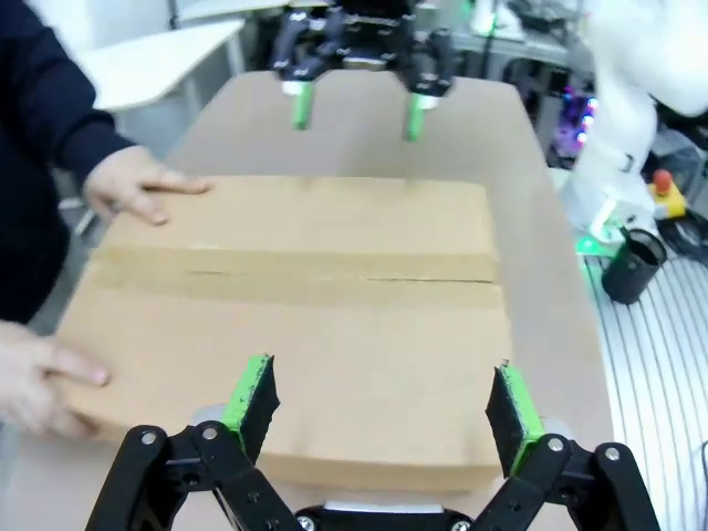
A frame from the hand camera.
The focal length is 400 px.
Q1. what is distance of the point at (626, 507) to the camera
A1. 2.5 in

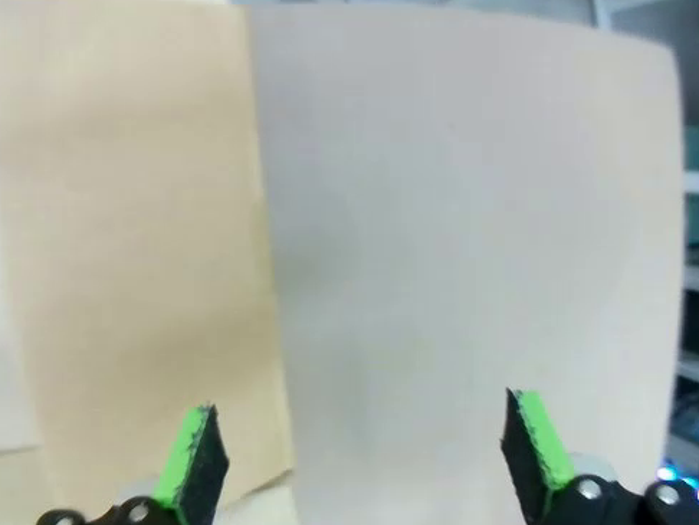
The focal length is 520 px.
Q2. what is distance of the point at (590, 262) to the camera
A2. 17.5 in

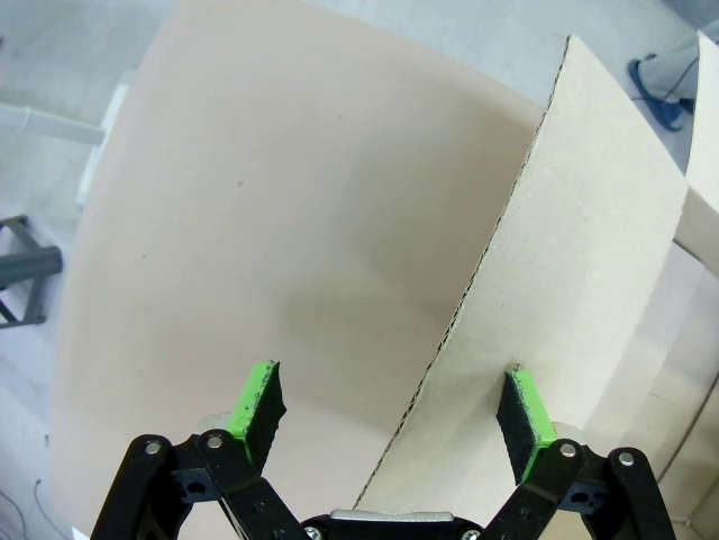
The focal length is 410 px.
Q3. what is distance of the point at (36, 270) to the camera
A3. 44.8 in

